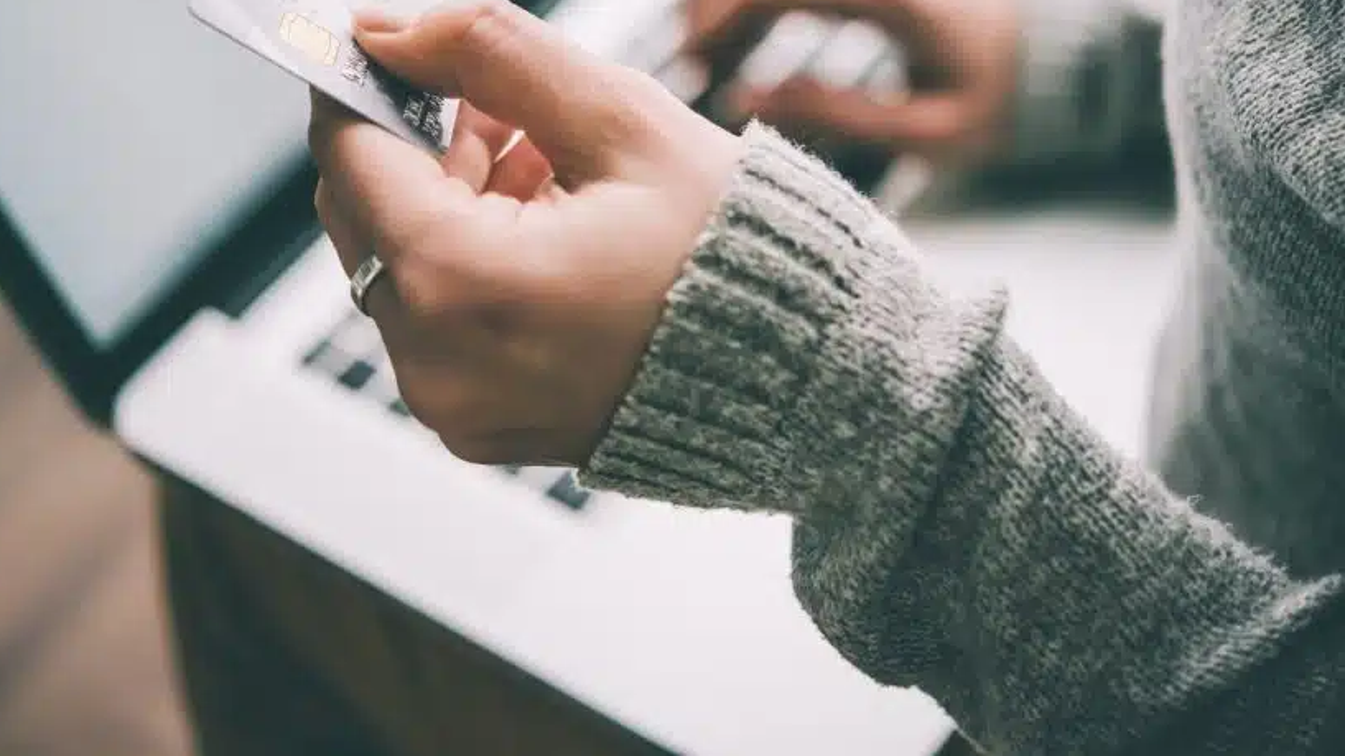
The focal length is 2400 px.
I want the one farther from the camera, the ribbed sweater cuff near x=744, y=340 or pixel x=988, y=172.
Pixel x=988, y=172 is the farther one.
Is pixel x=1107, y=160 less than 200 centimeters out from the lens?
yes
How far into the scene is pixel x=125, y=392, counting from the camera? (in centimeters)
Depth: 68.9 centimeters.
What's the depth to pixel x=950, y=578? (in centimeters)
I'd estimate 55.6 centimeters.
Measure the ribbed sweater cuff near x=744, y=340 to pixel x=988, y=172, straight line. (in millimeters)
Straight line: 242 millimeters.
